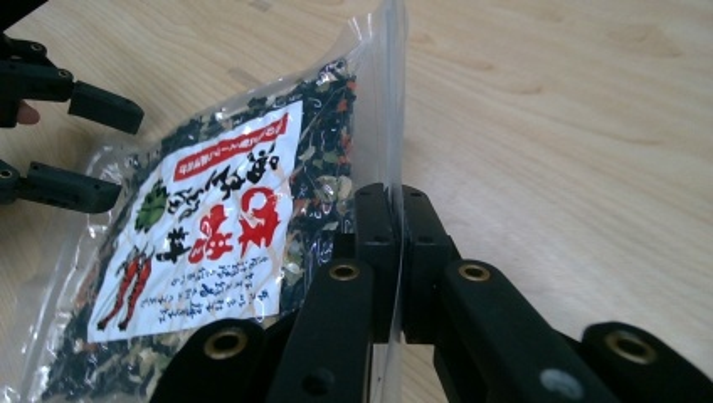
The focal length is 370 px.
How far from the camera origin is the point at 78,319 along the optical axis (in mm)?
196

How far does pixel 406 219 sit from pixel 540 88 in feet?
0.556

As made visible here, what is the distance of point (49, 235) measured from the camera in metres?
0.234

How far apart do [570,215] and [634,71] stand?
0.332 feet

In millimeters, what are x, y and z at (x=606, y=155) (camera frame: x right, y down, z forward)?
(128, -24, 186)

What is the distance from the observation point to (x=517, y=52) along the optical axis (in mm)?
227

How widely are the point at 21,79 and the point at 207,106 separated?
0.099 metres

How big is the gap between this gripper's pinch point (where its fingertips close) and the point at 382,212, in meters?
0.018

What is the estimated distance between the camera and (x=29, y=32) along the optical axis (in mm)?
354

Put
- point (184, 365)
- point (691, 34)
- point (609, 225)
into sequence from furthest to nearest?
point (691, 34) > point (609, 225) > point (184, 365)

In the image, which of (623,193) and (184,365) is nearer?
(184,365)

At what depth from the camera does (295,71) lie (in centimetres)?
25.7

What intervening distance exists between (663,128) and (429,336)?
0.617 feet

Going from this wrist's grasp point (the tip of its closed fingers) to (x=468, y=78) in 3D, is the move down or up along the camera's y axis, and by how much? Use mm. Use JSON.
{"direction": "up", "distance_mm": 83}

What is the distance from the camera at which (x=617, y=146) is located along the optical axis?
0.613ft

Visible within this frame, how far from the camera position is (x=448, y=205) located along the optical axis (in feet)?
0.623

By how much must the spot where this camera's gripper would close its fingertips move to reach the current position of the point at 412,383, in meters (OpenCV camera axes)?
(0.016, 0.072, 0.044)

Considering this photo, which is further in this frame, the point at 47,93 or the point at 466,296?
the point at 47,93

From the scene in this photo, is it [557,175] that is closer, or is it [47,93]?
[557,175]

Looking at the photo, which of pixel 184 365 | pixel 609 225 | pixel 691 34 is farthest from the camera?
pixel 691 34

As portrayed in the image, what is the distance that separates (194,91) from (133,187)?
8.7cm

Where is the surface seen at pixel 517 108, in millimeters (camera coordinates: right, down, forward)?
(92, -53, 209)

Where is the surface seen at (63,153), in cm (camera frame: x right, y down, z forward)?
(-21.7, -3.5, 26.8)

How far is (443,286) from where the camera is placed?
0.242 feet

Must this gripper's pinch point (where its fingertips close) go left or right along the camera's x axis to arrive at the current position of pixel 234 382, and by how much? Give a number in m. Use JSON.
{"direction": "left", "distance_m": 0.026}

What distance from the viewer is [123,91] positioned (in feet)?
0.945

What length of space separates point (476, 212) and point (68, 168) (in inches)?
11.04
